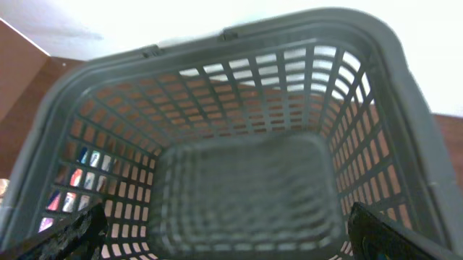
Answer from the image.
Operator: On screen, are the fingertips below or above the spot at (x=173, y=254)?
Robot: above
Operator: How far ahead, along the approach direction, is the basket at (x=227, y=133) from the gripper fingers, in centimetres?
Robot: 36.9 cm
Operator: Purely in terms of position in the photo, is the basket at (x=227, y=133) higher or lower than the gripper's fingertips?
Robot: higher
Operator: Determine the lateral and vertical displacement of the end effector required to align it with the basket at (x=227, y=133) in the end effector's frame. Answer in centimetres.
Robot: 0.7 cm left, 14.0 cm down
